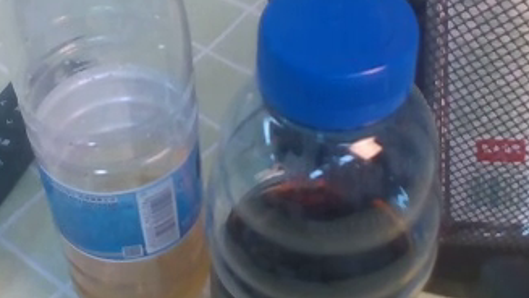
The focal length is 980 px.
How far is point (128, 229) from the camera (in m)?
0.369
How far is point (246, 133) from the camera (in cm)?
28.3
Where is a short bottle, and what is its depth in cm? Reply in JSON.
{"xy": [101, 52], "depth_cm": 30.8}
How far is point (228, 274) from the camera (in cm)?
30.8
